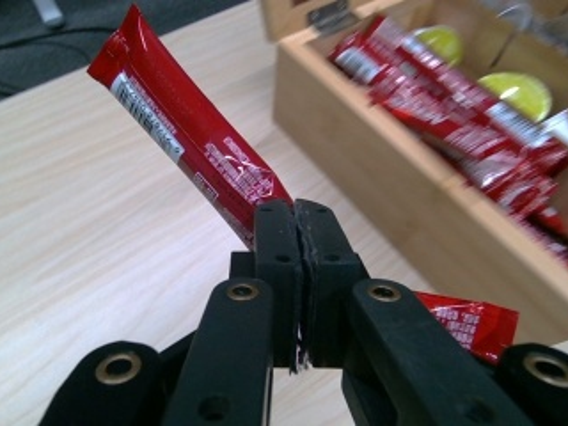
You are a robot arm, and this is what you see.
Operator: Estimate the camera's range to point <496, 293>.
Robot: Approx. 20.9 cm.
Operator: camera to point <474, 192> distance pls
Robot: Approx. 20.1 cm.
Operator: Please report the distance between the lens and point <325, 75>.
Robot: Approx. 24.2 cm.
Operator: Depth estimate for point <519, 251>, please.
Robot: Approx. 18.5 cm.
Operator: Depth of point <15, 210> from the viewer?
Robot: Approx. 25.9 cm.
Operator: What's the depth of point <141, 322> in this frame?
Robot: Approx. 22.6 cm.
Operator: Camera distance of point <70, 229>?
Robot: Approx. 25.4 cm.
